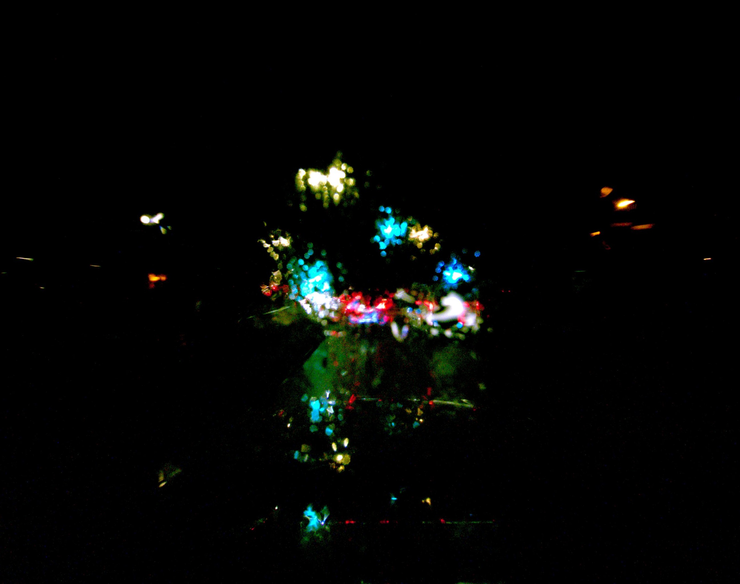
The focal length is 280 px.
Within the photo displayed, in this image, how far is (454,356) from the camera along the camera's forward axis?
27.1 feet

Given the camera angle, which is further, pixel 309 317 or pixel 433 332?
pixel 309 317

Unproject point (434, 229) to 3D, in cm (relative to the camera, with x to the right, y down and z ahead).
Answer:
(365, -373, 1709)

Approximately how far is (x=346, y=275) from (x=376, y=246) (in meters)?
13.6

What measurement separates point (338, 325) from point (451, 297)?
4.25 m

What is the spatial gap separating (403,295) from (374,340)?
43714 mm

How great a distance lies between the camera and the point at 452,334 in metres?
8.38

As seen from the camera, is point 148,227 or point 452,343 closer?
point 452,343

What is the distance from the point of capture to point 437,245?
17.1 metres

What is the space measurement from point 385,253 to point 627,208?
150ft

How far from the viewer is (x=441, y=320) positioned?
27.6 feet

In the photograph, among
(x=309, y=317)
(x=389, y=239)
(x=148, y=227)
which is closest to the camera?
(x=389, y=239)

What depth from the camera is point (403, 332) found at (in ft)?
36.2

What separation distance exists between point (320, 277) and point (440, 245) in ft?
24.7

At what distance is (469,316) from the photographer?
8.49m

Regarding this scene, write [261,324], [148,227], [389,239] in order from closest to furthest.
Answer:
[261,324] < [389,239] < [148,227]

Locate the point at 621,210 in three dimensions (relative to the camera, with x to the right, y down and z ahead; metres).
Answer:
(12.13, -3.88, 13.64)

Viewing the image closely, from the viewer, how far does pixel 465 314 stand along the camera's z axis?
839cm

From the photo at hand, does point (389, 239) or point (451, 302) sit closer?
point (451, 302)

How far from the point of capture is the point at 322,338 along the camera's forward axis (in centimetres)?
959

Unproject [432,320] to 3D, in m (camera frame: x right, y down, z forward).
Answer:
(1.75, 0.89, 8.39)

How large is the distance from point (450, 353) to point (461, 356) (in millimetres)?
436

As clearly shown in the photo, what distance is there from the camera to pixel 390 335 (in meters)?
10.2
